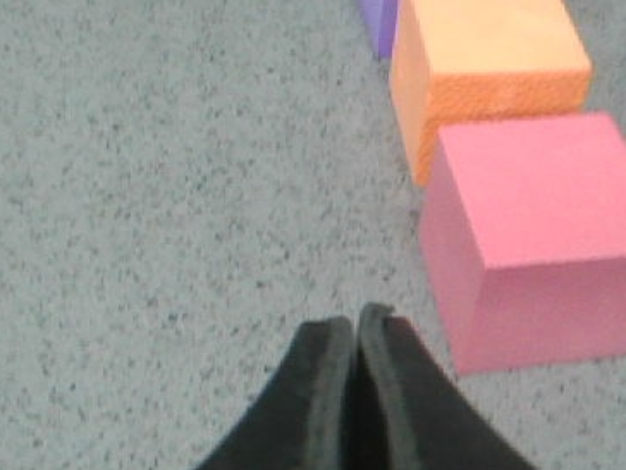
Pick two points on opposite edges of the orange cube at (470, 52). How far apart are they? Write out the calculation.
Actual size ~ 7.7 cm
Edge pixels: (390, 89), (566, 10)
Apparent size = sqrt((566 - 390)**2 + (89 - 10)**2) = 193 px
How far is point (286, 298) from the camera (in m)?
0.29
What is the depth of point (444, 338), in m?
0.28
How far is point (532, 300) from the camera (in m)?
0.25
